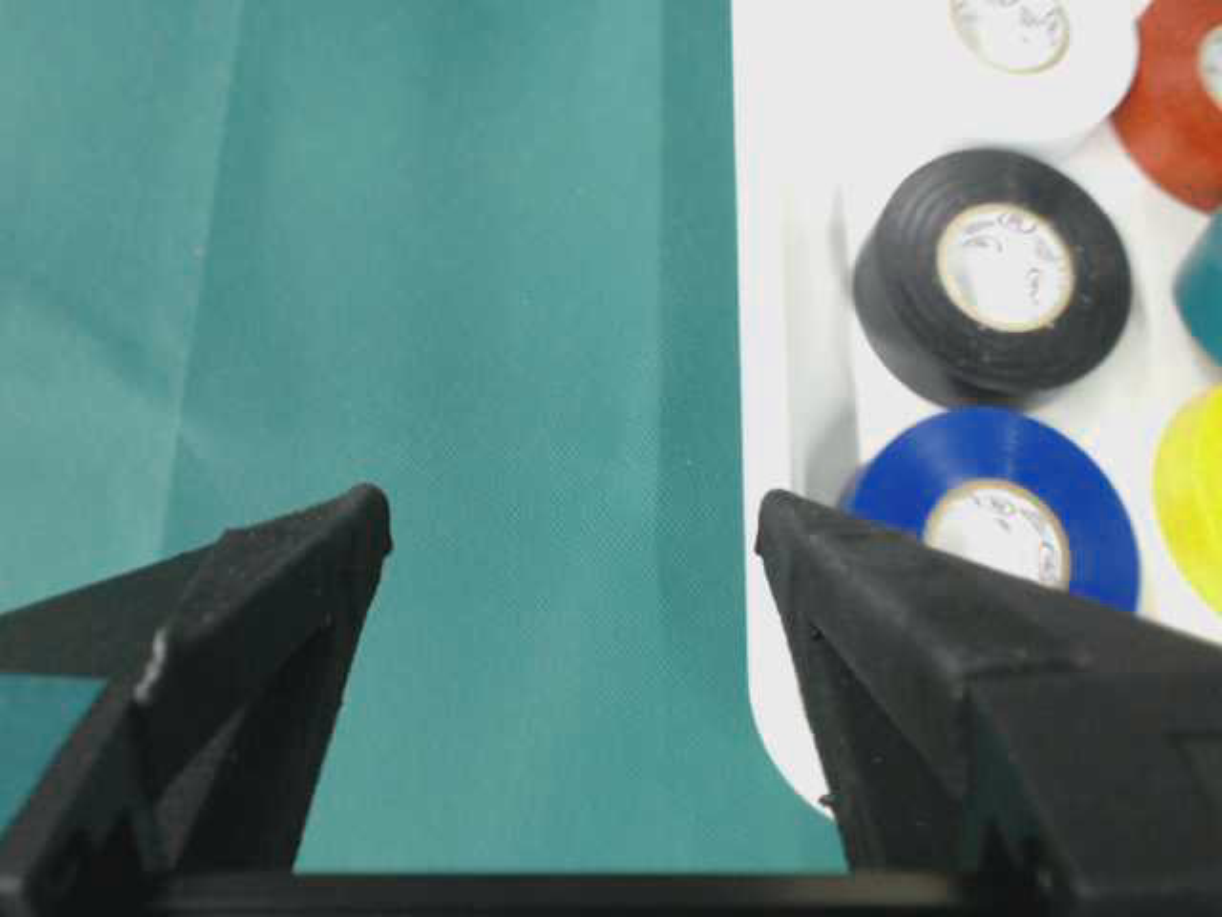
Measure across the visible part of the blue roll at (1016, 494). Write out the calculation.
Actual size: about 6.6 cm
Edge pixels: (885, 449), (1132, 534)
Size in the image = sqrt((1132 - 885)^2 + (534 - 449)^2) = 261 px
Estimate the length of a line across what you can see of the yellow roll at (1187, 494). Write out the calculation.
Actual size: about 4.8 cm
Edge pixels: (1187, 404), (1187, 579)
Size in the image = 579 - 404 = 175 px
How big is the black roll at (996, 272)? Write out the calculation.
Actual size: about 7.3 cm
Edge pixels: (861, 322), (1114, 230)
Size in the image = sqrt((1114 - 861)^2 + (322 - 230)^2) = 269 px
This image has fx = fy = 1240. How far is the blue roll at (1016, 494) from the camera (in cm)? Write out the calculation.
Distance = focal length * actual size / size in the image = 1240 * 6.6 / 261 = 31.4 cm
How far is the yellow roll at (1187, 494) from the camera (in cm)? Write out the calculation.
Distance = focal length * actual size / size in the image = 1240 * 4.8 / 175 = 34.0 cm
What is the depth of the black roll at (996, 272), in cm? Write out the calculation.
Distance = focal length * actual size / size in the image = 1240 * 7.3 / 269 = 33.7 cm
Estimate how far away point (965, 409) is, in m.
0.313
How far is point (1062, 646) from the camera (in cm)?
9.4
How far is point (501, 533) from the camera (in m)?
0.309
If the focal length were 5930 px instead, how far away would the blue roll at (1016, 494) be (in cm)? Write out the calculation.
Distance = focal length * actual size / size in the image = 5930 * 6.6 / 261 = 150.0 cm
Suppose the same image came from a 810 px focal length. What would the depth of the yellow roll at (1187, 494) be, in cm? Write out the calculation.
Distance = focal length * actual size / size in the image = 810 * 4.8 / 175 = 22.2 cm
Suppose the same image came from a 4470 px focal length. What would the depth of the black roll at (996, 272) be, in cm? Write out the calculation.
Distance = focal length * actual size / size in the image = 4470 * 7.3 / 269 = 121.3 cm
